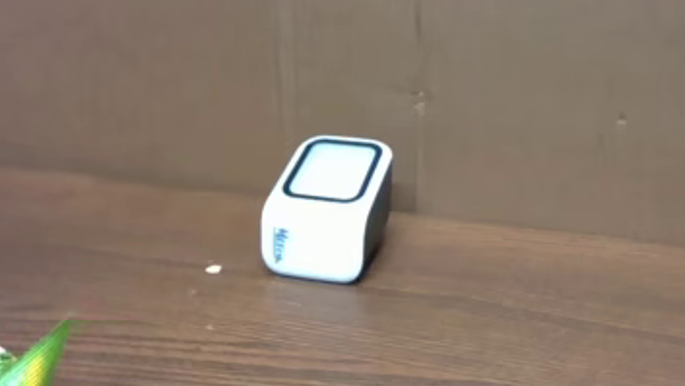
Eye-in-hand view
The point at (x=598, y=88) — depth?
0.552 metres
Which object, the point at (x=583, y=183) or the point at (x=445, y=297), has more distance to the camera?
the point at (x=583, y=183)
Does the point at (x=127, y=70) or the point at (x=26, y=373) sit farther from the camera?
the point at (x=127, y=70)
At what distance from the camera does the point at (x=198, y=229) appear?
0.634 metres
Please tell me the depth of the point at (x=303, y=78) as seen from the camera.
0.660 metres
